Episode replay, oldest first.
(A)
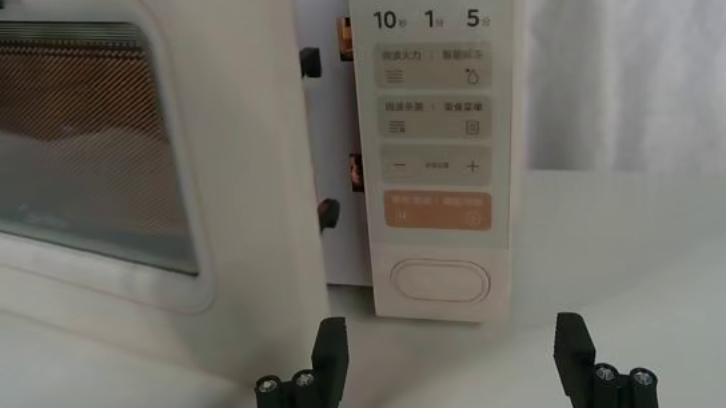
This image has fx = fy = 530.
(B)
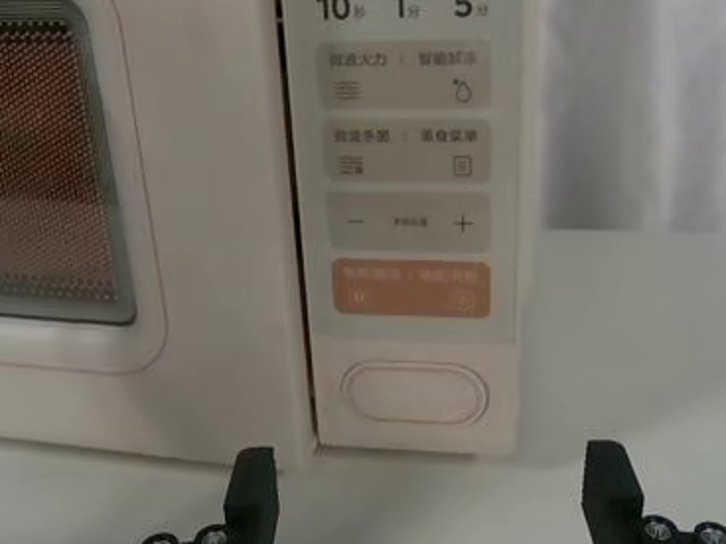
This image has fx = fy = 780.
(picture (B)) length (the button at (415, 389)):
0.058 m
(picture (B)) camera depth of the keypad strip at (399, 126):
0.268 m
